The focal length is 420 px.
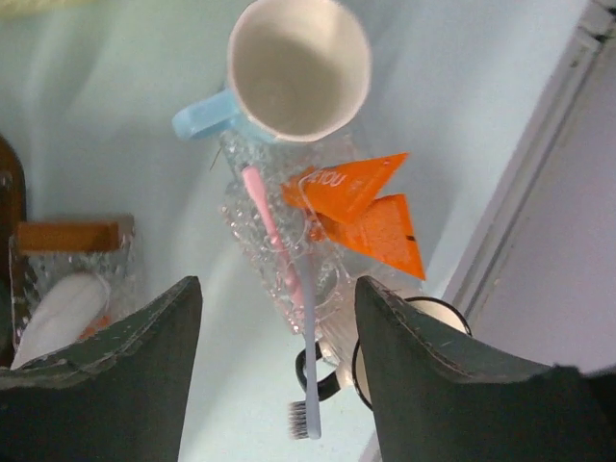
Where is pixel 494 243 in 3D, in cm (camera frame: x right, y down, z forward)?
(19.2, 1.4, 44.3)

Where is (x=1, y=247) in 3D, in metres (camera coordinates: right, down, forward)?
(-0.215, 0.012, 0.273)

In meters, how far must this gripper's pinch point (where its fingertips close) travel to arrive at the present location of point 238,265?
0.20

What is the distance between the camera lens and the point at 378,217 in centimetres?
23.0

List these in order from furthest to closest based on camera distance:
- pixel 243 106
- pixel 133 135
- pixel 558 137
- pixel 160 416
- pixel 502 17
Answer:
pixel 558 137 > pixel 502 17 > pixel 133 135 > pixel 243 106 > pixel 160 416

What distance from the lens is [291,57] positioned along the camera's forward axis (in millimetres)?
259

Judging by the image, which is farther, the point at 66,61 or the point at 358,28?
the point at 66,61

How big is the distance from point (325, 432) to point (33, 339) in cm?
27.5

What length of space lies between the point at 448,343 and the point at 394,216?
0.438 feet

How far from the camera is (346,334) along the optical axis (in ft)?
0.94

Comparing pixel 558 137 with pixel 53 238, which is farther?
pixel 558 137

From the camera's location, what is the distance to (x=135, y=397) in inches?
2.90

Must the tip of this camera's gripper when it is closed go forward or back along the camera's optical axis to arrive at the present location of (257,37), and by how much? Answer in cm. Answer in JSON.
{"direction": "forward", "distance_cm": 8.4}

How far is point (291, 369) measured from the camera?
0.37 metres

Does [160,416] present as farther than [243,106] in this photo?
No

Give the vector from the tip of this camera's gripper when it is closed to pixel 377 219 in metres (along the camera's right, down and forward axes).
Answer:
(0.049, -0.024, 0.083)

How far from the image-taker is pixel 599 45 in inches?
17.41

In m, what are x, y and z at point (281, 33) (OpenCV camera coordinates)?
(-0.016, -0.116, 0.243)

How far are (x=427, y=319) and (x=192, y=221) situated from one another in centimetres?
26.2

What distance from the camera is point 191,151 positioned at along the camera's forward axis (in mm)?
325

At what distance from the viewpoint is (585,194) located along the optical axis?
0.41 meters

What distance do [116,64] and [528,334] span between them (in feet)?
1.41

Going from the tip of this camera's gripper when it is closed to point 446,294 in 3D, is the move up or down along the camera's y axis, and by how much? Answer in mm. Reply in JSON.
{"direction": "down", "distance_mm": 42}

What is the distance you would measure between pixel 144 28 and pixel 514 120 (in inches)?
13.11

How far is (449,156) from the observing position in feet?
1.26

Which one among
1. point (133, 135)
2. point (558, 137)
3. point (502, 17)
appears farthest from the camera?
point (558, 137)

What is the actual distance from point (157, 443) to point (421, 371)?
0.190 feet
